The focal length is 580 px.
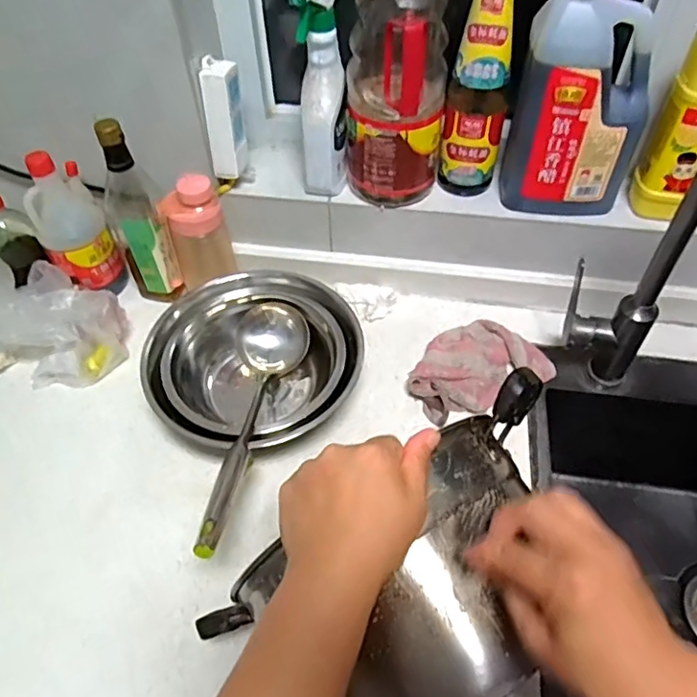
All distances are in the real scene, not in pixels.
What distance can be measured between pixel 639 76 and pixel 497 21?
165mm

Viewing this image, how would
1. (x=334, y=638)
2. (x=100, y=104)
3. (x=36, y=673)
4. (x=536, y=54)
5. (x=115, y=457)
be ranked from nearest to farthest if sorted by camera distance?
(x=334, y=638) < (x=36, y=673) < (x=536, y=54) < (x=115, y=457) < (x=100, y=104)

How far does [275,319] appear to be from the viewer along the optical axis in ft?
2.330

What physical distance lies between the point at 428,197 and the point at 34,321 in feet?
1.636

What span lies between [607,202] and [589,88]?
15.8 centimetres

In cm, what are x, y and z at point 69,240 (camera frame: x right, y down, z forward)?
(-34.7, -13.5, 71.3)

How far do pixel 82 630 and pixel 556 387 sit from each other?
1.884 feet

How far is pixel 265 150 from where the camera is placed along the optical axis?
80.3cm

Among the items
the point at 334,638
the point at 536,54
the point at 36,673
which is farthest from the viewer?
the point at 536,54

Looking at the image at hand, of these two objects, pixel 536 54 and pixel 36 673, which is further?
pixel 536 54

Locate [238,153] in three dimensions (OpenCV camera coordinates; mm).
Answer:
(-139, -246, 720)

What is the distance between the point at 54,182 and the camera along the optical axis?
69.1 cm

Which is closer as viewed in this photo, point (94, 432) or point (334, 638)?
point (334, 638)

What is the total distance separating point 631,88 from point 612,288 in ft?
0.771

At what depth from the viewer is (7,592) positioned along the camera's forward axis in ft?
1.829

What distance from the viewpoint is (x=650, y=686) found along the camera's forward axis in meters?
0.283

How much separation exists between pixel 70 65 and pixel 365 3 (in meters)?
0.385

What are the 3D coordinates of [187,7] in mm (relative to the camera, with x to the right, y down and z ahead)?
(-187, -397, 660)

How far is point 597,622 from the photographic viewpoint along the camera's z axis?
0.286m

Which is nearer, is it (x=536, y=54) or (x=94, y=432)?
(x=536, y=54)

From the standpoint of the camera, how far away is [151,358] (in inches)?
24.17

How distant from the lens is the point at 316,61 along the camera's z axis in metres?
0.640

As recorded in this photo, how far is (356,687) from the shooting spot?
1.277ft
